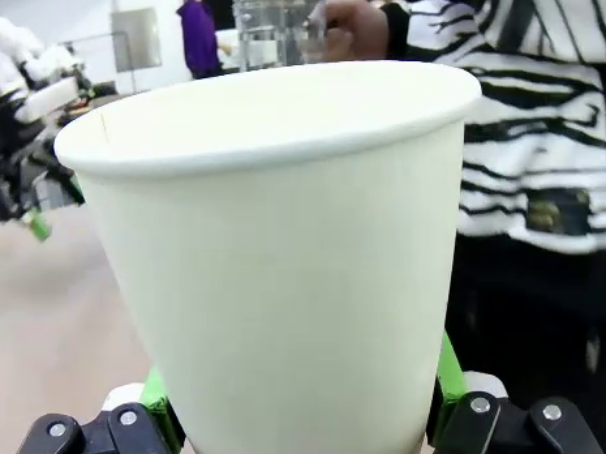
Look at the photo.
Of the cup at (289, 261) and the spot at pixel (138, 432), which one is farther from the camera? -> The spot at pixel (138, 432), it's more distant.
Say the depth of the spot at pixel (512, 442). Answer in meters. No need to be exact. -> Roughly 0.08 meters.
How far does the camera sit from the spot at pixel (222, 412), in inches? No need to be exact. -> 3 inches, roughly.
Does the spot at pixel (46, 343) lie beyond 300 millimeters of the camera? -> yes
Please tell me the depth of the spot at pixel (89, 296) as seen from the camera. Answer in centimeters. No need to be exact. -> Depth: 55 centimeters.
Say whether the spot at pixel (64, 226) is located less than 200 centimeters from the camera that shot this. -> yes
